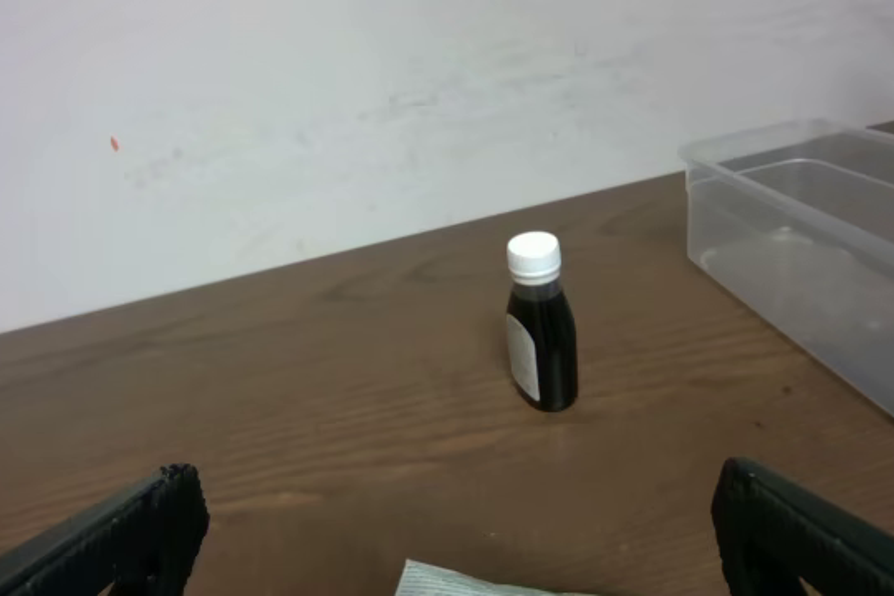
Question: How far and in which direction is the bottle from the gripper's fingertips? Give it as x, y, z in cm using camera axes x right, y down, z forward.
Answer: (5.9, -0.3, 22.4)

